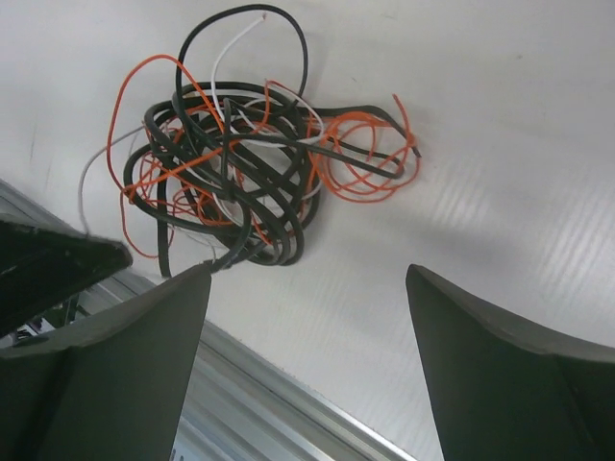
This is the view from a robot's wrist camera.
Prompt: Now determine: point 358,416 or point 459,263, which is farther from the camera?
Response: Point 358,416.

Prompt: Now determine: point 244,377 or point 35,138, which is farther from the camera?
Response: Point 35,138.

Prompt: Now determine: point 132,129 or point 484,204, which is farther from the camera?
Response: Point 132,129.

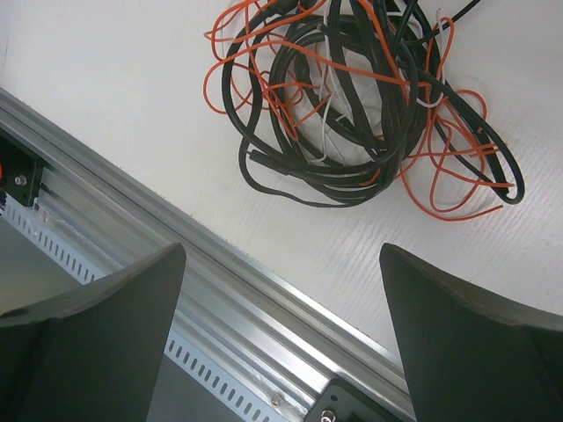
Prompt: Now determine: point 233,230 or point 476,212, which is farther from the camera?
Response: Point 233,230.

Prompt: Now determine: point 425,193 or point 9,187, which is farther from the camera?
Response: Point 9,187.

Prompt: Now determine: point 104,384 or point 264,20, which is farther from the camera?
Response: Point 264,20.

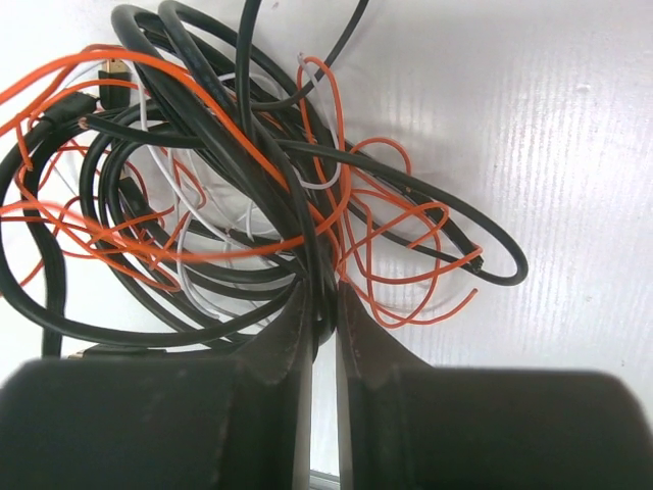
Prompt: Now determine: point 78,47 or point 469,198, which is farther from the camera?
Response: Point 78,47.

Prompt: Now determine: point 464,204 or point 249,206, which is farther from the camera?
Response: Point 249,206.

